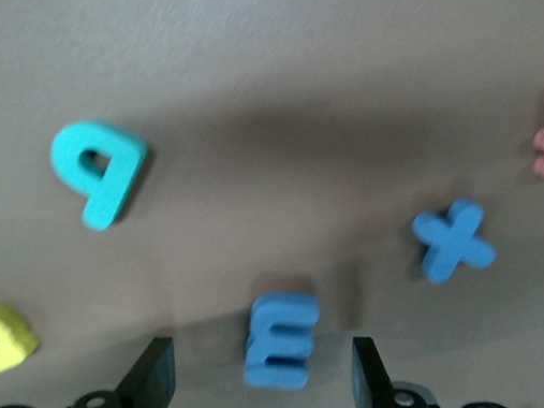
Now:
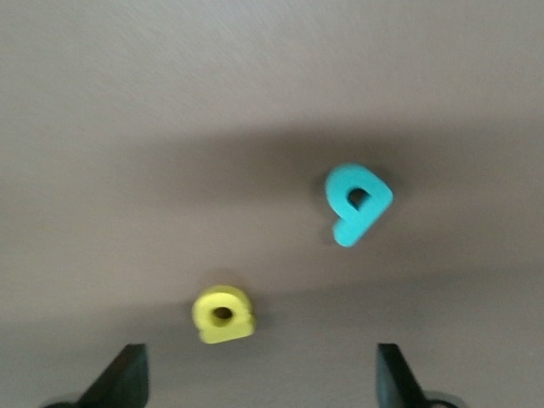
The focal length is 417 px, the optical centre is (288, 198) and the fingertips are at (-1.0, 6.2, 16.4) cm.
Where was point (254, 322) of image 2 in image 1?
[32, 343]
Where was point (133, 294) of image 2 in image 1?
out of view
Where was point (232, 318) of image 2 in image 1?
out of view
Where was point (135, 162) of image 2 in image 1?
out of view
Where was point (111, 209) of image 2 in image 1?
out of view
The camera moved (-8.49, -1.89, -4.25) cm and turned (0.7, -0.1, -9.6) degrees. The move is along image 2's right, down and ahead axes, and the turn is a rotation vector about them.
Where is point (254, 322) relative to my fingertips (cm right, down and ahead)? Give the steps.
In image 1: (32, 343)
Lens distortion: small
With the camera's turn undone = (32, 343) rotated by (-0.7, 0.1, 9.6) degrees = (11, 304)
Parallax in x = 11 - 254 = -243 px
Pixels from centre = 11 - 288 = -277 px
Depth = (focal length * move right - pixels from centre * move ahead) / parallax = (417 * (-8.49) - (-277) * (-4.25)) / (-243) = (-3540.33 - 1177.25) / (-243) = -4717.58 / (-243) = 19.4 cm
Right of the camera = (x - centre x) * depth / focal length = (254 - 288) * 19.4 / 417 = -1.6 cm
Down from the camera = (y - centre y) * depth / focal length = (322 - 198) * 19.4 / 417 = 5.8 cm
Offset = (right, down, depth) - fingertips = (-1.6, 5.8, 19.4) - (-1.0, 6.2, 16.4) = (-0.6, -0.4, 3.0) cm
Would closing now pinch that exact spot? no
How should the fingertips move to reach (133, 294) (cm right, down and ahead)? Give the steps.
In image 1: out of view, so can't triangulate
Estimated depth: about 18.9 cm
Right of the camera = (x - centre x) * depth / focal length = (133 - 288) * 18.9 / 417 = -7.0 cm
Down from the camera = (y - centre y) * depth / focal length = (294 - 198) * 18.9 / 417 = 4.4 cm
Offset = (right, down, depth) - fingertips = (-7.0, 4.4, 18.9) - (-1.0, 6.2, 16.4) = (-6.0, -1.8, 2.5) cm
Would closing now pinch that exact spot? no
